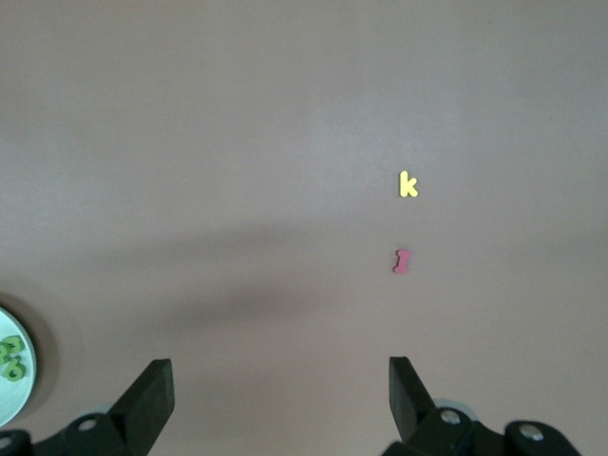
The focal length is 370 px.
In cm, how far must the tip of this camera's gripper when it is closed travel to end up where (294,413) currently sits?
42.3

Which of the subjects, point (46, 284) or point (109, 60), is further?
point (46, 284)

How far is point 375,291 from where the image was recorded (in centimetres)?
51.0

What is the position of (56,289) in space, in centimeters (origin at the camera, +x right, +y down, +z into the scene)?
(-34.9, 8.4, 51.0)

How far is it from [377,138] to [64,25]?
0.432 m

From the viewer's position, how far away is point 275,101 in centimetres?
48.2

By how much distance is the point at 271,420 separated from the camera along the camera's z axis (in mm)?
533

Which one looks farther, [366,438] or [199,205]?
[366,438]

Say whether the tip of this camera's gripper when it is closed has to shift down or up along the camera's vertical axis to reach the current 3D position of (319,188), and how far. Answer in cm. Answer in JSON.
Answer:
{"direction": "up", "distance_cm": 11.5}

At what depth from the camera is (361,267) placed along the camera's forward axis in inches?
19.95

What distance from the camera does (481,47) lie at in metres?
0.475

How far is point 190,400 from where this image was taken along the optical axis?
0.529 m

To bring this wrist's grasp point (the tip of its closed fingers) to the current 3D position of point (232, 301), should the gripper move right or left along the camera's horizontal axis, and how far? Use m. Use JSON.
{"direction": "left", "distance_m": 0.092}

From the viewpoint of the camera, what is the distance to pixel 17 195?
496 millimetres

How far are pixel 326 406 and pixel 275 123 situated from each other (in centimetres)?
40.5

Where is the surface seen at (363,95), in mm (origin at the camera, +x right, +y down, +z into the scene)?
(76, -176, 482)

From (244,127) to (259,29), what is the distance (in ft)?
0.413

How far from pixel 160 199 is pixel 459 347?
46.6 centimetres

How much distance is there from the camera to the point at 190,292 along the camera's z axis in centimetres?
51.1

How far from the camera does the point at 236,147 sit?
1.604 ft

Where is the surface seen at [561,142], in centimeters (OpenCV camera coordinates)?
(34.4, -11.6, 48.8)

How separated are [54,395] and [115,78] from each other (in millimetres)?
457

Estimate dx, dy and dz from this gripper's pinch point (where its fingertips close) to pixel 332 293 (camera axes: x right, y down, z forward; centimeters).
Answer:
(4.8, 2.8, 34.7)

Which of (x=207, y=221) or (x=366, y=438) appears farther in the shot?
(x=366, y=438)

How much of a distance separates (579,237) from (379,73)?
0.355 m
